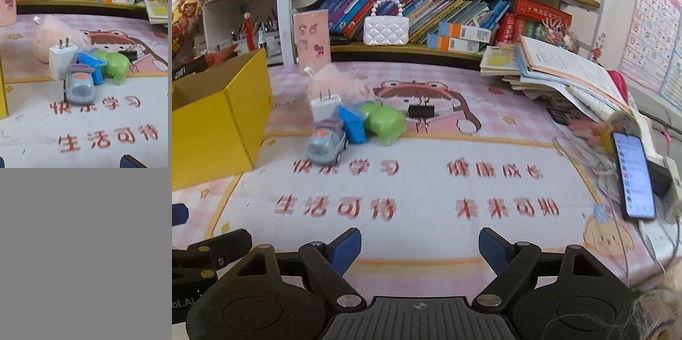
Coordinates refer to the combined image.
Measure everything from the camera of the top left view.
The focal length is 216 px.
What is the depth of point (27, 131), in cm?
26.1
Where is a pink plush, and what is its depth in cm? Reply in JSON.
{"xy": [47, 40], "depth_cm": 33.5}
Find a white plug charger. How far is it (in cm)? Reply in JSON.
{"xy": [62, 60], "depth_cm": 32.5}
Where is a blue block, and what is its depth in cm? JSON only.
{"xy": [92, 63], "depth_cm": 32.0}
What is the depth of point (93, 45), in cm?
45.9
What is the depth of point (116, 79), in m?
0.34
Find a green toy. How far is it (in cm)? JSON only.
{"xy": [115, 64], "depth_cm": 33.1}
